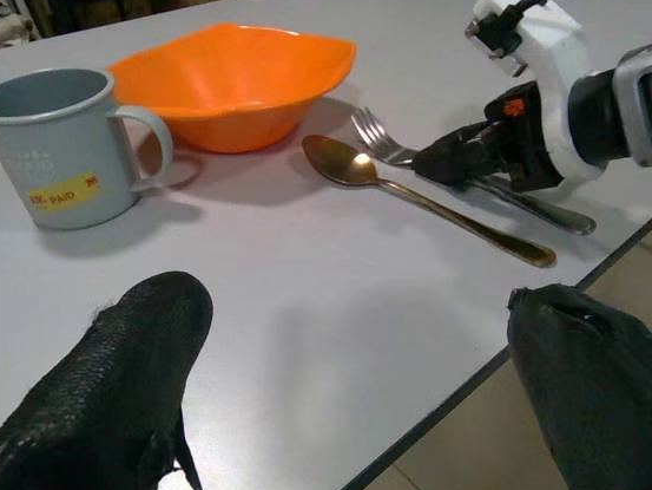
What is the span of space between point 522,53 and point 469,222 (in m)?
0.10

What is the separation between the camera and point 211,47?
424 millimetres

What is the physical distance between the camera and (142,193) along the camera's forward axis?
0.34 metres

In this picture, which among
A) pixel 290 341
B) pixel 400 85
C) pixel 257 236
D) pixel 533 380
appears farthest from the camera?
pixel 400 85

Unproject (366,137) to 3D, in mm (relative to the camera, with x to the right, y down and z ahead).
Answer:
(32, -85, 387)

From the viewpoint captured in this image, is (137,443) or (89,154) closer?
(137,443)

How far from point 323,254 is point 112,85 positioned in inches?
6.20

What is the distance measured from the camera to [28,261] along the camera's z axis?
285mm

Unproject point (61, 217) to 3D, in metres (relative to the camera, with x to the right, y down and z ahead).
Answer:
(-0.162, -0.017, 0.294)

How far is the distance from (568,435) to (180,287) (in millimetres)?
71

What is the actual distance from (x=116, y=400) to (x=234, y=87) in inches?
15.65

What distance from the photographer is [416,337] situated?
24.2cm

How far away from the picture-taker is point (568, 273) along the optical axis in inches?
10.69

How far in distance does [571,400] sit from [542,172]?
0.23 m

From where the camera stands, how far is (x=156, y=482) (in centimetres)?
7.2

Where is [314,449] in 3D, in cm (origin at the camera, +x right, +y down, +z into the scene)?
(-0.5, 8.5, 19.8)

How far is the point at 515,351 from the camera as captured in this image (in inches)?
3.85

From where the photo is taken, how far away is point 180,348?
8.2 cm

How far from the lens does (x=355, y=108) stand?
1.409 ft

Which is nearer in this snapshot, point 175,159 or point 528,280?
point 528,280

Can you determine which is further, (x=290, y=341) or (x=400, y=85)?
(x=400, y=85)

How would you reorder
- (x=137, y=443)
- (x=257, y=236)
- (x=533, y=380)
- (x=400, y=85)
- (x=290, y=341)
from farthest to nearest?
(x=400, y=85) → (x=257, y=236) → (x=290, y=341) → (x=533, y=380) → (x=137, y=443)

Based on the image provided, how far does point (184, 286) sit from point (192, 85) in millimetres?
366
